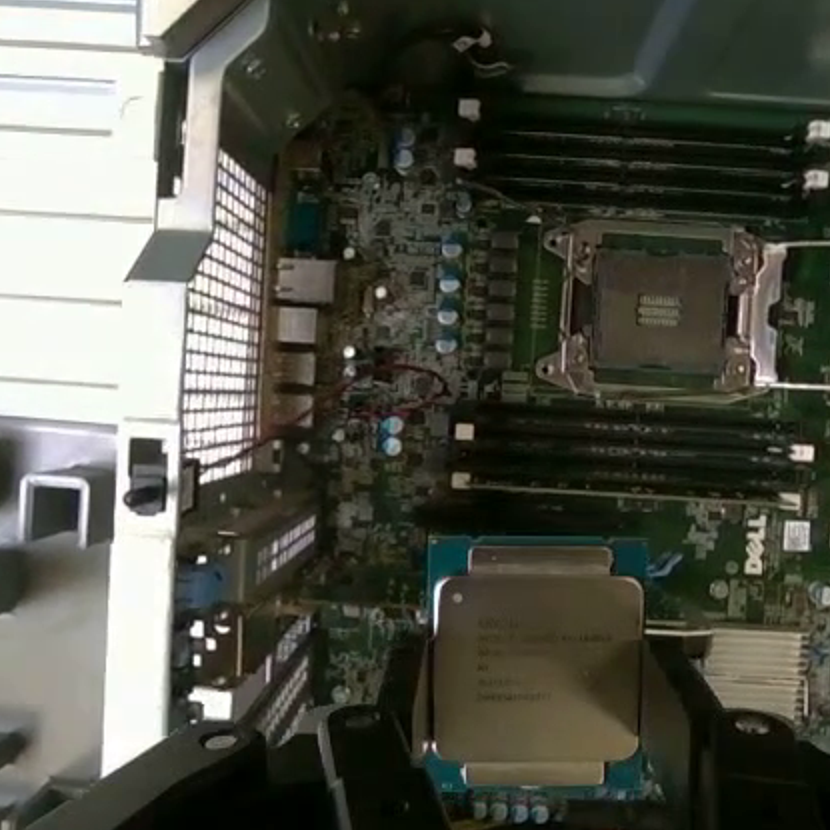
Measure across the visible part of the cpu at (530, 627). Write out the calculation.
True size ≈ 4.9 cm
Endpoints: (527, 784), (532, 540)
Size in the image = √((532 - 527)² + (784 - 540)²) = 244 px
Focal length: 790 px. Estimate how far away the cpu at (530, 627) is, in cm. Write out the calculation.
Distance from the camera = focal length · true size / size in the image = 790 · 4.9 / 244 = 15.9 cm
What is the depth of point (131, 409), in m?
0.200
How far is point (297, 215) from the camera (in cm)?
33.6
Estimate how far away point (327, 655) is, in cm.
35.3
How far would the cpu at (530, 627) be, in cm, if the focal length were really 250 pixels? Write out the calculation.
Distance from the camera = focal length · true size / size in the image = 250 · 4.9 / 244 = 5.0 cm
